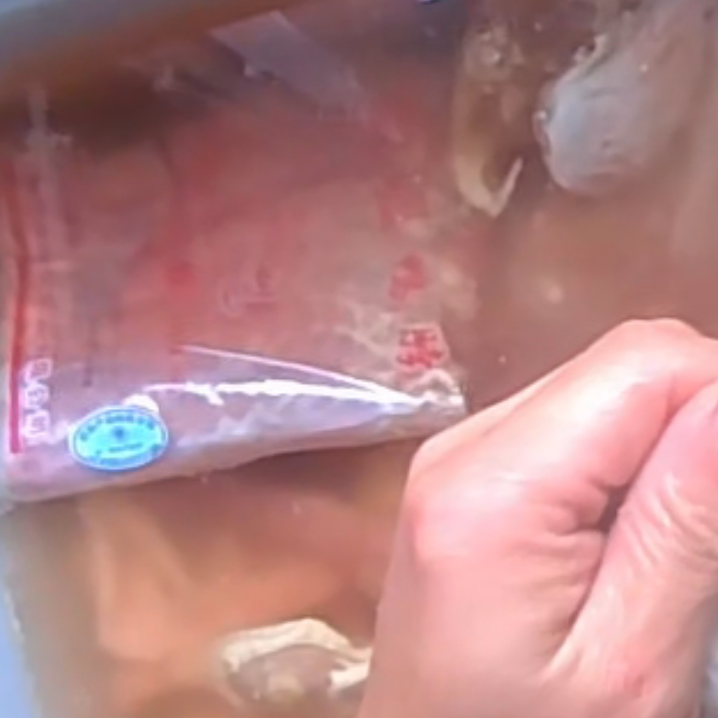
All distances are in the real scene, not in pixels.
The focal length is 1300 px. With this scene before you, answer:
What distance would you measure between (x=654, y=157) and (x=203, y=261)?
19.5cm

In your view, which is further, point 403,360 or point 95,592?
point 95,592

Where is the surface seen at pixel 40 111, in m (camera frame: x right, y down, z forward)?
(-0.129, -0.100, 0.566)

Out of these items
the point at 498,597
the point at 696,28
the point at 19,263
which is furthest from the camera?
the point at 19,263

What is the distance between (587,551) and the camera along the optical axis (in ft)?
0.725

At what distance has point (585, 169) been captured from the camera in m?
0.520

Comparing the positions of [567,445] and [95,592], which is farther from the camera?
[95,592]

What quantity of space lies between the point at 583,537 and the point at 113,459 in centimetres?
35.7

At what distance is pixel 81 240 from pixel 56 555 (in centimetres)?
13.9

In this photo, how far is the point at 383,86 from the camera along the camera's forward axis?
54.3 centimetres

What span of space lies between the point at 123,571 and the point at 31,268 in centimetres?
14.0

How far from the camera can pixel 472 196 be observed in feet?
1.781

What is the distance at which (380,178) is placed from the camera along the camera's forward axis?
0.552 m

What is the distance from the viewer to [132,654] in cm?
60.3

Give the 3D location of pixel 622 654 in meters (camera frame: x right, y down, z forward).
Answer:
(0.045, 0.051, 0.215)

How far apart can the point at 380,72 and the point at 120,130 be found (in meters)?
0.113

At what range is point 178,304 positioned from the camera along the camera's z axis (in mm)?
570

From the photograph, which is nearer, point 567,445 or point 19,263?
point 567,445

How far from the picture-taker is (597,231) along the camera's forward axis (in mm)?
538

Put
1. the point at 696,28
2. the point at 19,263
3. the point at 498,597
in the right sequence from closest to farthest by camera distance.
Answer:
the point at 498,597, the point at 696,28, the point at 19,263

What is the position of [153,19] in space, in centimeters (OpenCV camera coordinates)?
(-8.0, -13.5, 54.7)

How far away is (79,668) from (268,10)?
0.980ft

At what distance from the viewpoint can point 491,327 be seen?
21.23 inches
